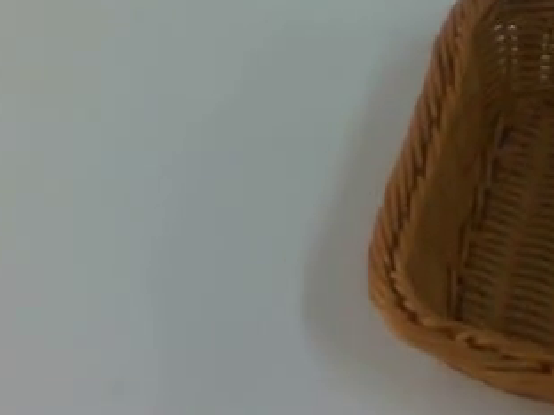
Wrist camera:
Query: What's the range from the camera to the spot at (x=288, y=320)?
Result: About 0.446 meters.
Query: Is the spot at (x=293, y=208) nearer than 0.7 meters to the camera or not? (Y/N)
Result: Y.
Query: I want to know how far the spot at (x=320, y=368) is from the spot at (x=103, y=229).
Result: About 0.112 meters.
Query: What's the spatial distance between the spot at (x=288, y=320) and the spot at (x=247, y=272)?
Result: About 0.028 meters.
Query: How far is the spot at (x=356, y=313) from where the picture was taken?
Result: About 0.448 meters.
